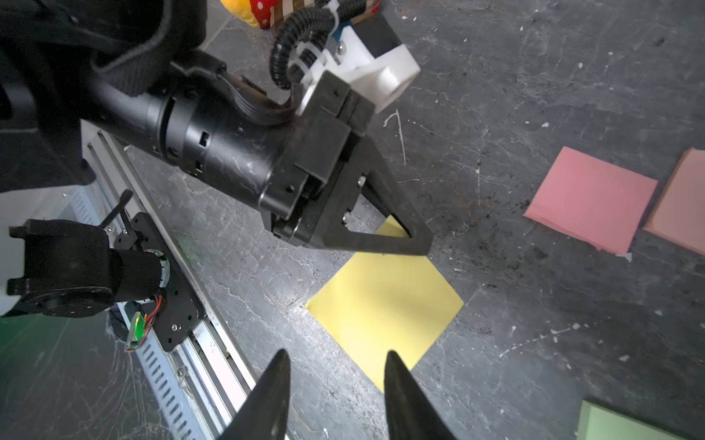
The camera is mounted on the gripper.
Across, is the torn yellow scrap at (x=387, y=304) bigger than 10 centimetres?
nope
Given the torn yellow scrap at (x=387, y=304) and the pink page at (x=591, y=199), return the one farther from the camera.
The pink page is more distant.
